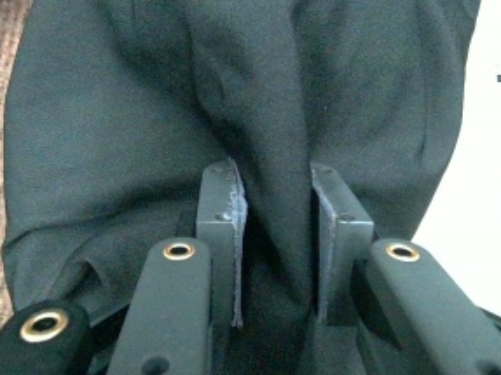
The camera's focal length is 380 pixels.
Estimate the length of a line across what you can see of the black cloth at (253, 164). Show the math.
Physical span ~ 13.1 cm
Edges: (6, 164), (446, 164)
Span in pixels = 446 - 6 = 440 px
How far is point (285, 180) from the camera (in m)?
0.088
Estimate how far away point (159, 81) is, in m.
0.104
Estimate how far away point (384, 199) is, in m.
0.116
